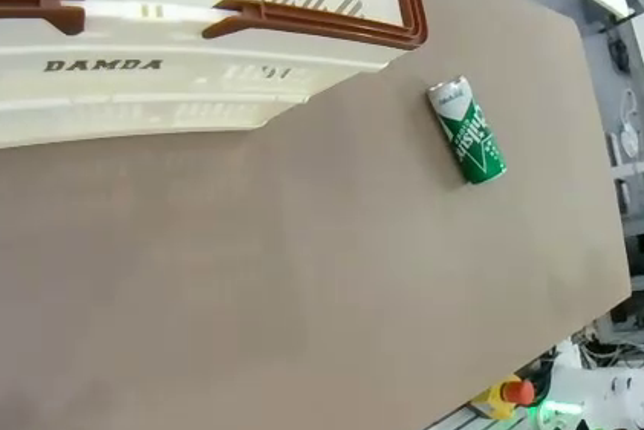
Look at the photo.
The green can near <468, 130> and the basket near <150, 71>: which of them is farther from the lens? the green can
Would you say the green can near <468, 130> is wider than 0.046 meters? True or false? true
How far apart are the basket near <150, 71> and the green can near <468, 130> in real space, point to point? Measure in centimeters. 49.5 centimeters
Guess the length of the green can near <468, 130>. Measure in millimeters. 149 millimeters
